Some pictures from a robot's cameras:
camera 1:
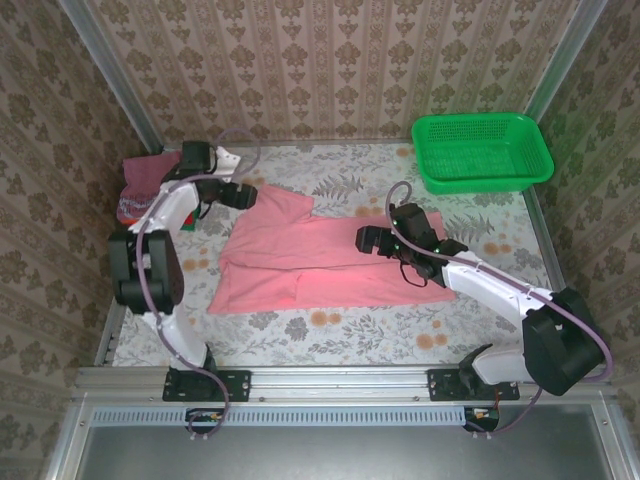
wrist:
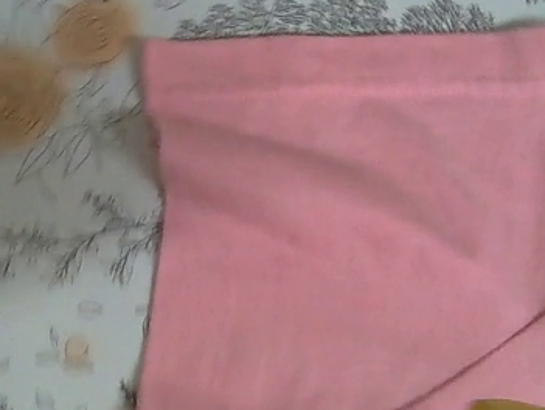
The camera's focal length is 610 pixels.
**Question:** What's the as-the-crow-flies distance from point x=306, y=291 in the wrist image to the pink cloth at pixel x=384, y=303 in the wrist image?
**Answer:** Straight line: 28 mm.

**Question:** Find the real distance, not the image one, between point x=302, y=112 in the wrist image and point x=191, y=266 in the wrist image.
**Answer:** About 70 mm, straight-line.

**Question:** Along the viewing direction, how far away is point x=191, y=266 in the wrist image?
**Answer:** Estimated at 209 mm.

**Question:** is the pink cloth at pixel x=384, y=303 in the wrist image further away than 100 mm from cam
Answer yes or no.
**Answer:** Yes.

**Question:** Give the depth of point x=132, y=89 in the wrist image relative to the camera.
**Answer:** Point x=132, y=89 in the wrist image sits about 218 mm away.

